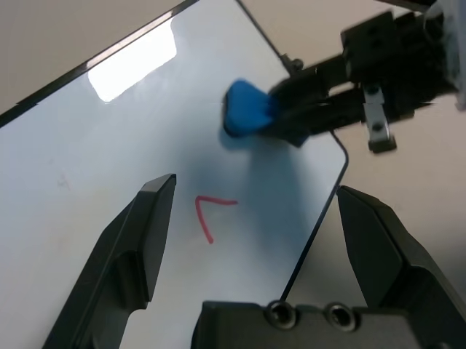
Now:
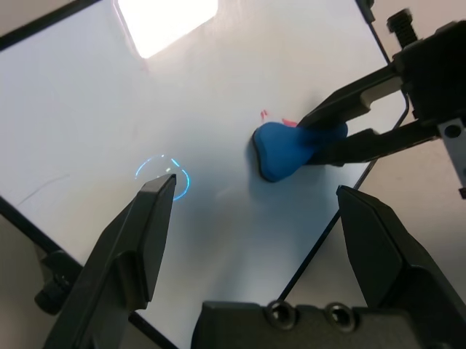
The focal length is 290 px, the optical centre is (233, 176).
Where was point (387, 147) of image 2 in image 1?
moved
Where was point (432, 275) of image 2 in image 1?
on the gripper
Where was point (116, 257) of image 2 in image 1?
on the gripper
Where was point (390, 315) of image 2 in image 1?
on the gripper
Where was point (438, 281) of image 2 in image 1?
on the gripper
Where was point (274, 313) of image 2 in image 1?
on the gripper
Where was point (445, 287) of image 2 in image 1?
on the gripper
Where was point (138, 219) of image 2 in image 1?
on the gripper
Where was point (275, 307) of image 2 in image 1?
on the gripper
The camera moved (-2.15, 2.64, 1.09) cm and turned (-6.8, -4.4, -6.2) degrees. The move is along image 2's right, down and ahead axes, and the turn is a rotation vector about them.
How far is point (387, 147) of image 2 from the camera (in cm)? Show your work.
Match in image 1: it moved, so can't triangulate
Depth ~ 17.4 cm
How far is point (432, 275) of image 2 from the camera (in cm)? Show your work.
Match in image 1: it moves with the camera, so can't triangulate
Depth ~ 7.5 cm
